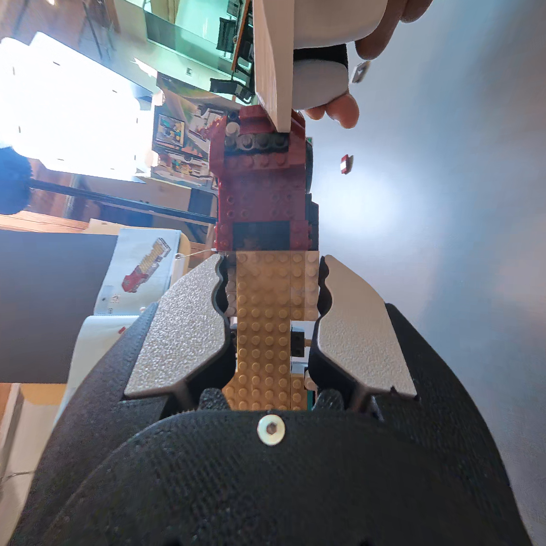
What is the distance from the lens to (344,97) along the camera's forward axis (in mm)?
145

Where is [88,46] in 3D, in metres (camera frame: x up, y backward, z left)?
(4.121, -4.173, 3.364)

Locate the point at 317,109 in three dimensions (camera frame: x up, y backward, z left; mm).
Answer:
(111, -156, -30)

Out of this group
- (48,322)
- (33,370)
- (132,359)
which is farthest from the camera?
(48,322)

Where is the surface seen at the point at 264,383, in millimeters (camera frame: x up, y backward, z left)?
(-64, -133, 5)

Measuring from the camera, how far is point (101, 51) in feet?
14.197

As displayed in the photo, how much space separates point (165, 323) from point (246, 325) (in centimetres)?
5.7

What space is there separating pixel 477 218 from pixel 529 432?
0.094 metres

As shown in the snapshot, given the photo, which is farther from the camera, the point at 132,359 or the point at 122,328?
the point at 122,328

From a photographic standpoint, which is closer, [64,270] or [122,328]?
[122,328]

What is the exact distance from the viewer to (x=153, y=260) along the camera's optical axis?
1.522 ft

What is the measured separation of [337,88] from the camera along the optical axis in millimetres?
144

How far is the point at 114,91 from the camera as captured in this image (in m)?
0.598

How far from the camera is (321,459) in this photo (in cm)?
4.5

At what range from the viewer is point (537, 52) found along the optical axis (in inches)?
4.10

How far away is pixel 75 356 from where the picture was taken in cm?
37.6

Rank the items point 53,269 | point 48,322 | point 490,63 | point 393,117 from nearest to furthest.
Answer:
point 490,63
point 393,117
point 48,322
point 53,269

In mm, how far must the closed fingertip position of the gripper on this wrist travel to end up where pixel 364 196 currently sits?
114

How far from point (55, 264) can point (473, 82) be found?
63.8 centimetres

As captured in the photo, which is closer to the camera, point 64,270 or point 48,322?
point 48,322

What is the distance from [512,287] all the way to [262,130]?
0.135 meters

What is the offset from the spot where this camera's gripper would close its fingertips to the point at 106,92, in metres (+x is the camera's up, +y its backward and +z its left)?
(0.451, -0.439, 0.424)

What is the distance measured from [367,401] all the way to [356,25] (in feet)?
0.460

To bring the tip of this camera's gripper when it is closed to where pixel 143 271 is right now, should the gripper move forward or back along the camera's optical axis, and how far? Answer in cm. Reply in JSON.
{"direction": "forward", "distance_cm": 30.9}

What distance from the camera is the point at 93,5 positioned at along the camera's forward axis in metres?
4.109

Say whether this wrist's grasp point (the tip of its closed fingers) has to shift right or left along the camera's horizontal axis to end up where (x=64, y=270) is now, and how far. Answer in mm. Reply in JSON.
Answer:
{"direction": "left", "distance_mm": 406}
